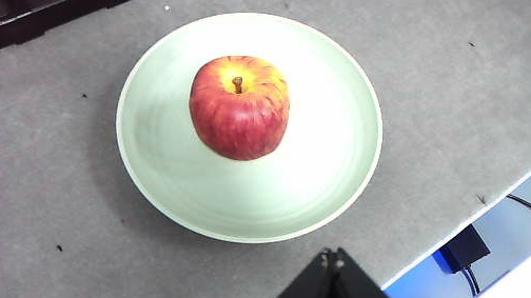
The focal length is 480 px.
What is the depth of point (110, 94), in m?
0.381
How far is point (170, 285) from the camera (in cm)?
32.9
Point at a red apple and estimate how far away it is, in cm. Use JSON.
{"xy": [238, 101], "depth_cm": 31.8}
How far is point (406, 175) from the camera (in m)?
0.395
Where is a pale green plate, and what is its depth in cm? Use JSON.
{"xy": [278, 196], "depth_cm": 36.3}
